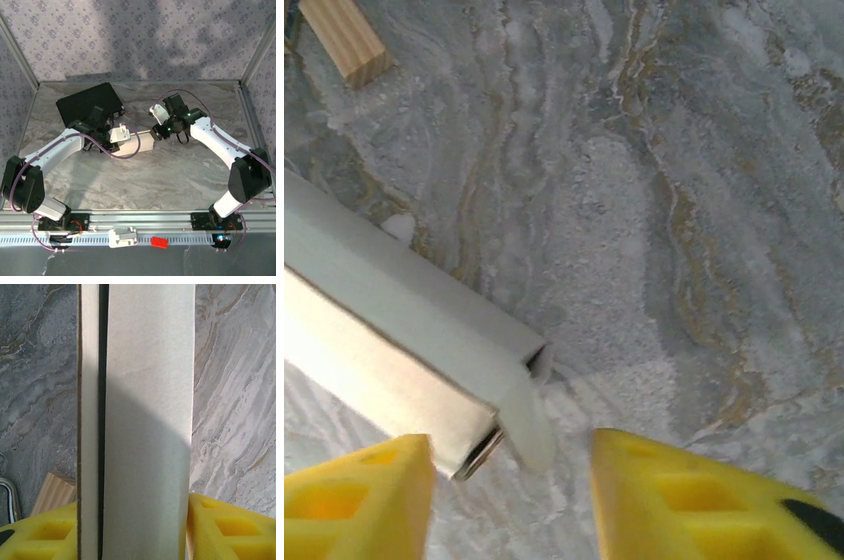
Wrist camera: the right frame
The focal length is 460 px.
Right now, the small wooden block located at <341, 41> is 10.2 inches from the gripper tips.
